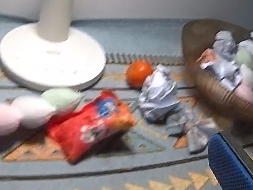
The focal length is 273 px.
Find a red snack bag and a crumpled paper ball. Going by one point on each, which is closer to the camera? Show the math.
Red snack bag: pixel (92, 124), depth ≈ 26.7 cm
Crumpled paper ball: pixel (158, 97), depth ≈ 31.9 cm
Depths: 26.7 < 31.9
Closer: red snack bag
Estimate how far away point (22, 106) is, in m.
0.264
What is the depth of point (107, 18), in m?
0.498
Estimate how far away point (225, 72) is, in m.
0.348
